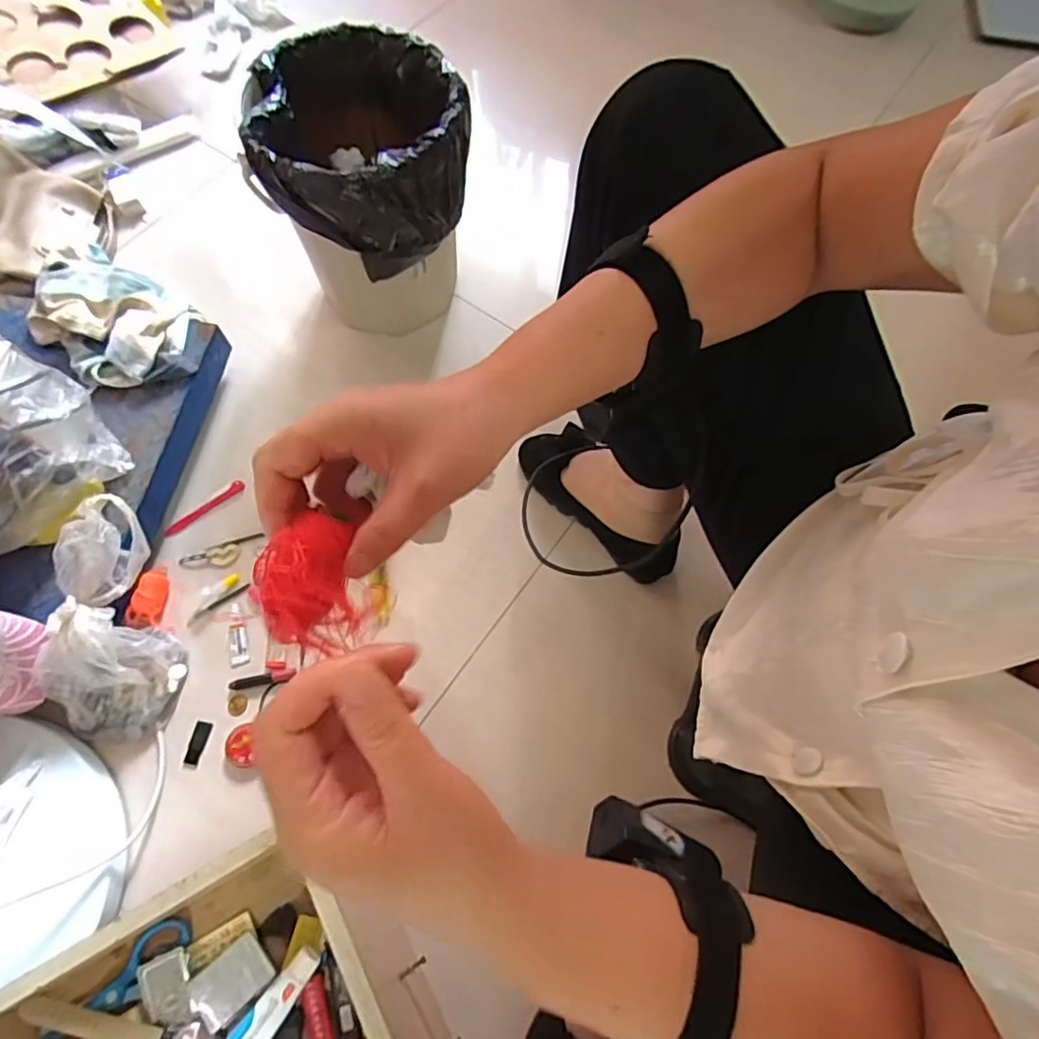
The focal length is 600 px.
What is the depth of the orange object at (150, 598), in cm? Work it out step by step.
Edges: (159, 568), (139, 628)
Actual size ≈ 7.2 cm
Size in the image = sqrt((159 - 139)^2 + (628 - 568)^2) = 63 px
Depth = focal length * actual size / size in the image = 600 * 7.2 / 63 = 68.6 cm
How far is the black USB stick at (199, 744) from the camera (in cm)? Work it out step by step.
Edges: (206, 721), (189, 767)
Actual size ≈ 5.3 cm
Size in the image = sqrt((206 - 189)^2 + (767 - 721)^2) = 49 px
Depth = focal length * actual size / size in the image = 600 * 5.3 / 49 = 64.9 cm
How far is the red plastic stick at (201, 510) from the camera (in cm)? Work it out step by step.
Edges: (164, 535), (244, 482)
Actual size ≈ 11.9 cm
Size in the image = sqrt((244 - 164)^2 + (535 - 482)^2) = 96 px
Depth = focal length * actual size / size in the image = 600 * 11.9 / 96 = 74.4 cm
